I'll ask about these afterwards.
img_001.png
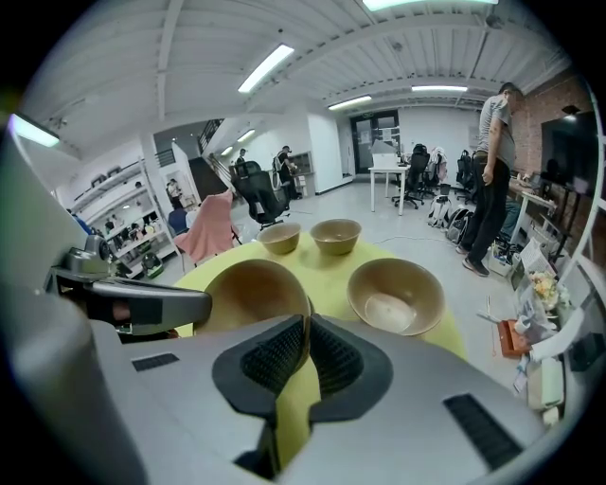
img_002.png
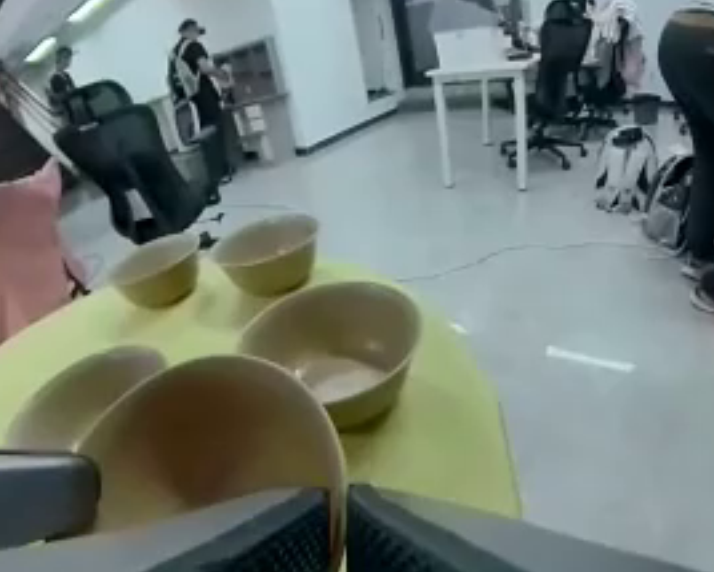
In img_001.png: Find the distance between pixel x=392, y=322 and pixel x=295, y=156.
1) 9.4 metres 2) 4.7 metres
2
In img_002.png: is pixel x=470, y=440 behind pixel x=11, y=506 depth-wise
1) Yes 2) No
1
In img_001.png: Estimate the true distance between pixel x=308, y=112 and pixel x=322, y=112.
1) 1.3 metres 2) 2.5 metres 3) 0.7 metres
3
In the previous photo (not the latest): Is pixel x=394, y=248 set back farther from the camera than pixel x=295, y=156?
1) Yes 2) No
2
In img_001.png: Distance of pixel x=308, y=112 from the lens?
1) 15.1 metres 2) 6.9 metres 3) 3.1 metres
3
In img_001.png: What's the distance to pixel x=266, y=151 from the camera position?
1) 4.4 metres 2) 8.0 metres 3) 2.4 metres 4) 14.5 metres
1
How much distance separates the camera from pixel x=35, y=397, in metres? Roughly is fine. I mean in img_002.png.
0.2 metres.
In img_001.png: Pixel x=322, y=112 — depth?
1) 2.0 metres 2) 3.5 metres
2
